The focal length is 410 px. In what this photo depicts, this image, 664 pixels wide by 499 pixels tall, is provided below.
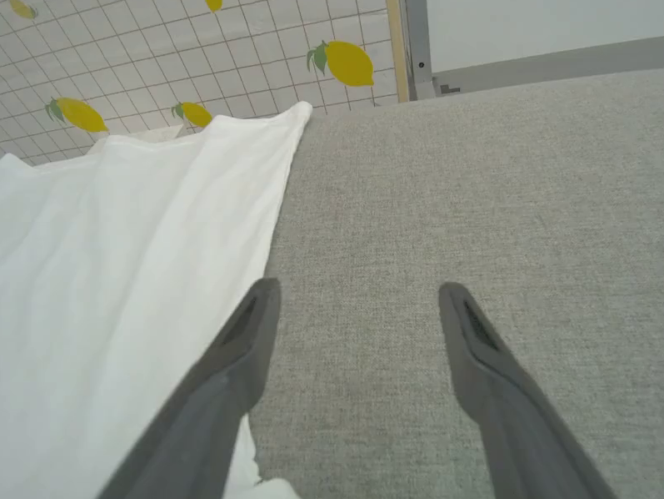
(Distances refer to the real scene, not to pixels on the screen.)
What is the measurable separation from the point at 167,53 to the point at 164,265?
0.717 meters

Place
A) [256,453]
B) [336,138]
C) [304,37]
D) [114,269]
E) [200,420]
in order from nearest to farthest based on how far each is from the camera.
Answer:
[200,420] < [256,453] < [114,269] < [336,138] < [304,37]

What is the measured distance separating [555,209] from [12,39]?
1.009 meters

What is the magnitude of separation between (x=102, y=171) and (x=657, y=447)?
1.151 feet

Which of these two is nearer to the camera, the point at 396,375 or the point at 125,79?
the point at 396,375

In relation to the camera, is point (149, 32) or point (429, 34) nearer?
point (149, 32)

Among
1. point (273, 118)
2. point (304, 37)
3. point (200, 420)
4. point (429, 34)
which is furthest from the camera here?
point (429, 34)

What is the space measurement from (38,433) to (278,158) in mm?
186

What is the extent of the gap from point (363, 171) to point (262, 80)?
2.121 ft

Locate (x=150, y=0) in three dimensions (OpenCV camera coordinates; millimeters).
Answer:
(-314, -430, 711)

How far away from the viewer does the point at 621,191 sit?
183 millimetres

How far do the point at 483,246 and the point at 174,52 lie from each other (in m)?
0.790

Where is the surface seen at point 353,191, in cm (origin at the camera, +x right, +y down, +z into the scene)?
(1.2, -3.1, 22.3)

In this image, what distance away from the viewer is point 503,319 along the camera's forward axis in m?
0.148

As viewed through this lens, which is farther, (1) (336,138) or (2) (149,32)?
(2) (149,32)

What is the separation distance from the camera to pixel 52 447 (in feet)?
0.500

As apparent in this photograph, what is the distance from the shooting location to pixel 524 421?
0.065 metres

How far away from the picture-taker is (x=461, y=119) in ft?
0.851

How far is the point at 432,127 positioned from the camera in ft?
0.852

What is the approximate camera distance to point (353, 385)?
14.3 cm

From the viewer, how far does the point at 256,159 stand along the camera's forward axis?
274 millimetres

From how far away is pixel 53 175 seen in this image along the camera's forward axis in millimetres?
332

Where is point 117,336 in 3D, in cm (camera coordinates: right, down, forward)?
(-9.5, 3.9, 18.3)
